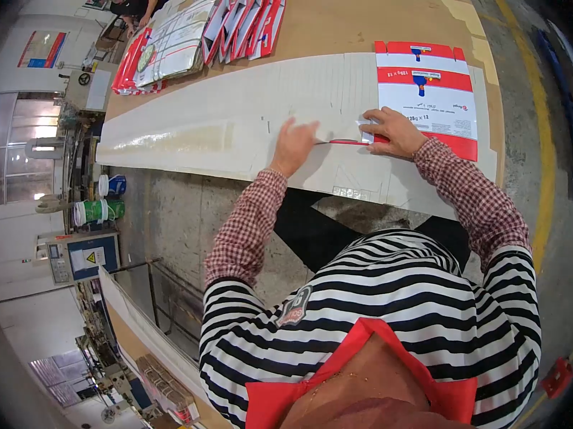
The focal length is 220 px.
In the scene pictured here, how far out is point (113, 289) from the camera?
1.296 meters

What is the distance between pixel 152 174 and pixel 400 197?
2.580 meters

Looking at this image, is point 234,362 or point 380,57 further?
point 380,57

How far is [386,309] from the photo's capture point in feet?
0.642

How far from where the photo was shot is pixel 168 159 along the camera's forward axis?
81.8 centimetres

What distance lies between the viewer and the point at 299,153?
1.484 feet

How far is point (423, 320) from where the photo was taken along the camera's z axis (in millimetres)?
164

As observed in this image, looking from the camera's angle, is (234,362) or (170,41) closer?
(234,362)

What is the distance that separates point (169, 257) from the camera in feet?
7.167

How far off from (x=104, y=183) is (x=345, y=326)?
3.665 metres

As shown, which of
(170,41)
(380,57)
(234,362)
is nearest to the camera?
(234,362)

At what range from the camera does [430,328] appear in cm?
14.9

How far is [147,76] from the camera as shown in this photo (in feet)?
2.496

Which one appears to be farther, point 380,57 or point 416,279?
point 380,57

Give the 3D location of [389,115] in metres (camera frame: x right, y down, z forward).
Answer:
(0.208, -0.199, 0.376)

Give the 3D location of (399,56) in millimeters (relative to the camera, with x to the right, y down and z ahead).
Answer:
(273, -375, 374)

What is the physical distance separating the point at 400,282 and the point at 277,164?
345 millimetres

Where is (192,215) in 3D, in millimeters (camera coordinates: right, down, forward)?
(-858, 9, 1896)

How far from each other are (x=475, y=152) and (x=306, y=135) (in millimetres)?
379

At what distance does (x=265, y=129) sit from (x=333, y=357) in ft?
1.810

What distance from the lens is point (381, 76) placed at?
1.339 ft

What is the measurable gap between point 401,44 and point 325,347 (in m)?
0.624

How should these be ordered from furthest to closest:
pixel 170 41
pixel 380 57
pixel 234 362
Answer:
pixel 170 41, pixel 380 57, pixel 234 362
